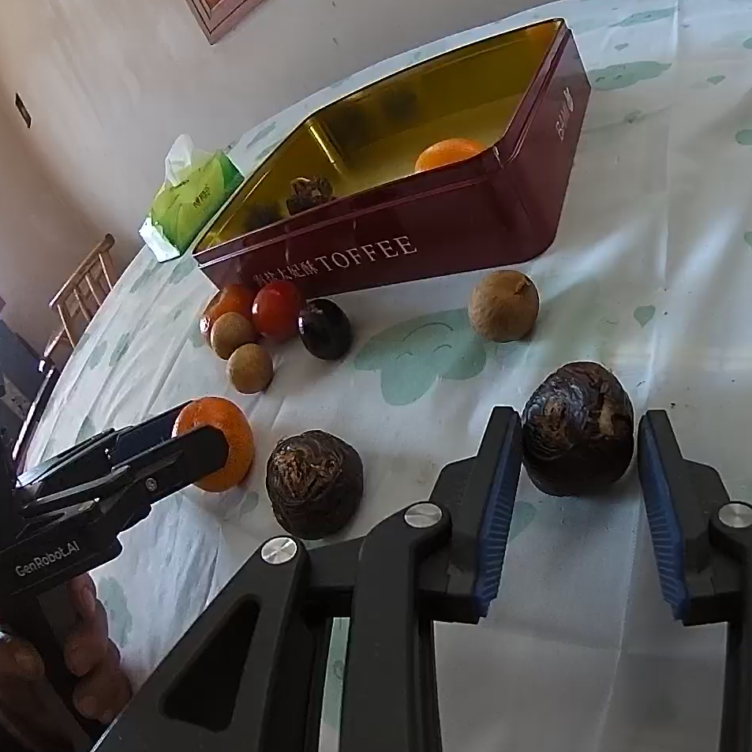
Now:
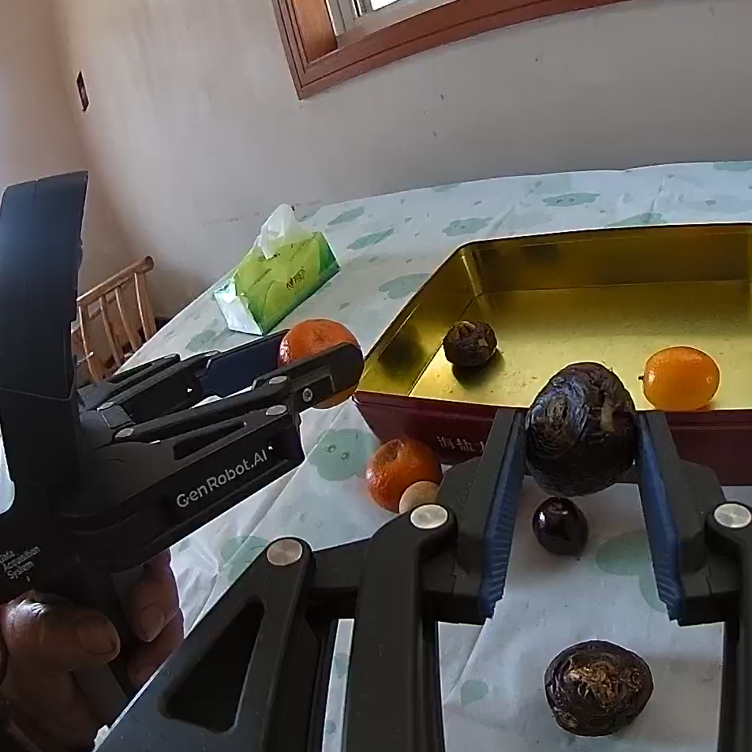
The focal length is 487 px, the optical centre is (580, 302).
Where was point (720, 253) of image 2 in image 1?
[533, 58]
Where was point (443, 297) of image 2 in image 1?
[295, 165]
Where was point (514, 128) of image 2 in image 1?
[403, 14]
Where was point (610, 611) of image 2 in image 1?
[355, 408]
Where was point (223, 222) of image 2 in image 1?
hidden
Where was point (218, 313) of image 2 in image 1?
[154, 254]
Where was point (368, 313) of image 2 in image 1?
hidden
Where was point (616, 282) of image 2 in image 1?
[446, 113]
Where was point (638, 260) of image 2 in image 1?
[458, 86]
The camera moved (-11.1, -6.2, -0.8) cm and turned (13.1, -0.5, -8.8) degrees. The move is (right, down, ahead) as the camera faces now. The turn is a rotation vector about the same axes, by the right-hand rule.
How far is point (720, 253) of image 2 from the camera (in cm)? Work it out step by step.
Match in image 1: (533, 58)
Lens distortion: too large to triangulate
Depth ≈ 34.3 cm
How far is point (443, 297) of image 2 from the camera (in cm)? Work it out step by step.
Match in image 1: (295, 165)
Lens distortion: too large to triangulate
Depth ≈ 36.4 cm
